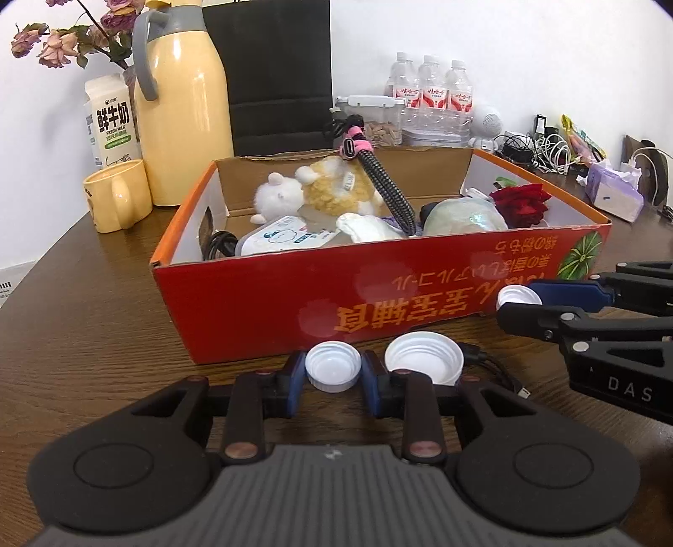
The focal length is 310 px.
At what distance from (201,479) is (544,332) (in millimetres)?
155

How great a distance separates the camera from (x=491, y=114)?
1.856ft

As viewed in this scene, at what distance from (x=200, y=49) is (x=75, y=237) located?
0.322m

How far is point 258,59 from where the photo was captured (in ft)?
1.385

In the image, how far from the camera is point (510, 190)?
241mm

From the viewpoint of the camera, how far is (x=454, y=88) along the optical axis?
550 millimetres

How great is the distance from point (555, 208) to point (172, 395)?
329 millimetres

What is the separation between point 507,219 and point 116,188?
0.427m

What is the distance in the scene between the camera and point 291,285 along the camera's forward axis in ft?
0.489

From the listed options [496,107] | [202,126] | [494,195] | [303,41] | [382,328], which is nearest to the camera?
[382,328]

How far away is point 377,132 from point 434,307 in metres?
0.421

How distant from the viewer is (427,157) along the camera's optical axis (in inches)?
14.17

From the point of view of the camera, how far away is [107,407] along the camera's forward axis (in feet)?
0.468

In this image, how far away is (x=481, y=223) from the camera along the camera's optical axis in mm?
171

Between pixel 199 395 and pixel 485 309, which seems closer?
pixel 199 395

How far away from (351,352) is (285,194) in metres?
0.166

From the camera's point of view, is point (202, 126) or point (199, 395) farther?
point (202, 126)

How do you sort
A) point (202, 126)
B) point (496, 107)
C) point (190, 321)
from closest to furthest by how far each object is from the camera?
point (190, 321) → point (202, 126) → point (496, 107)

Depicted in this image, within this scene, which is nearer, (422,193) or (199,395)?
(199,395)

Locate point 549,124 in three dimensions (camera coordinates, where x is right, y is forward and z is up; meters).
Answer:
(0.598, 0.641, 0.435)

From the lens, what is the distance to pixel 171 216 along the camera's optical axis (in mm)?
372

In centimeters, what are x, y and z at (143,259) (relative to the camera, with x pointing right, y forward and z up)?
(-19.7, 28.1, 2.2)

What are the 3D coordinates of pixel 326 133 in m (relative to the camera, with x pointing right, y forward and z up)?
(-0.014, 0.506, 0.257)
